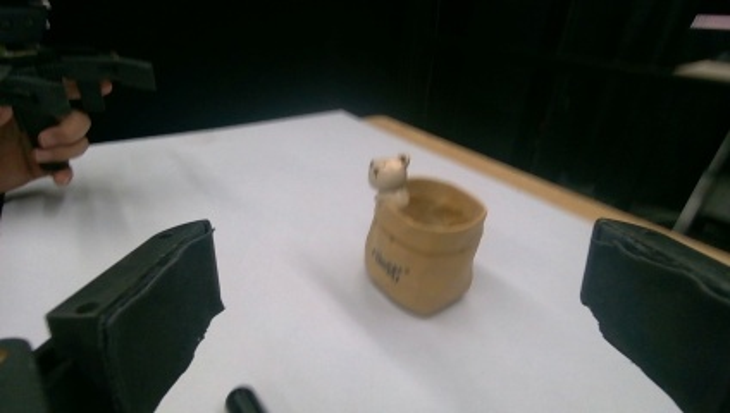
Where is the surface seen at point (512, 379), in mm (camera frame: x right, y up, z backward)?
(92, -108, -232)

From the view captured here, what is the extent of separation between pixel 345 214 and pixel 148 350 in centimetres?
33.6

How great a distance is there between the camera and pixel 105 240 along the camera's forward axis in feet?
1.082

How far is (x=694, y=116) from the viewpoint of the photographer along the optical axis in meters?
1.562

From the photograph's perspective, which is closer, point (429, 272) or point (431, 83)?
point (429, 272)

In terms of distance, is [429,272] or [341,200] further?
[341,200]

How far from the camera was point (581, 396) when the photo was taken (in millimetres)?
224

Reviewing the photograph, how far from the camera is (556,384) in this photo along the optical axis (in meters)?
0.230

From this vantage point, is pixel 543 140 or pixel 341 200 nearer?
pixel 341 200

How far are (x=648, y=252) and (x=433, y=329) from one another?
20.9 centimetres

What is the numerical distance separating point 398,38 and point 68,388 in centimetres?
148.1

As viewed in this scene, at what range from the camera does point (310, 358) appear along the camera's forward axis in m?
0.236

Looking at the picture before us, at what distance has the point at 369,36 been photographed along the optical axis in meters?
1.281

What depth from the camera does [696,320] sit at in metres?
0.060

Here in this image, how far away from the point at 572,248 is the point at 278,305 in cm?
28.3

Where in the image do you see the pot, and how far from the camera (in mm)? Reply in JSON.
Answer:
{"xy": [422, 250], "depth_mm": 242}

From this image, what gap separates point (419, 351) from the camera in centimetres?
24.6

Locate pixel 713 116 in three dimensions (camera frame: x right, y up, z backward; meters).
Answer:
(1.430, 0.370, -1.524)
